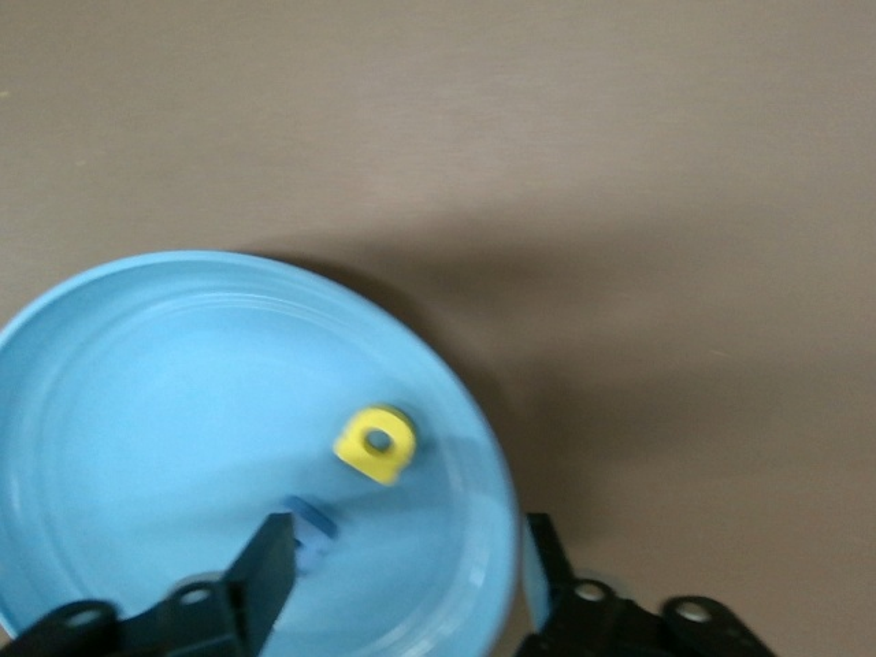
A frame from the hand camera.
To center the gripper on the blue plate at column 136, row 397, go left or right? left
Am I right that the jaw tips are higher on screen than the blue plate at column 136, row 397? no
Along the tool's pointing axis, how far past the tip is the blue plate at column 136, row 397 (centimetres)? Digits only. 2.8
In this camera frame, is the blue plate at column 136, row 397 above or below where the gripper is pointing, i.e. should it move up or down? up
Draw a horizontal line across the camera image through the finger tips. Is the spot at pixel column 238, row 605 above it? no
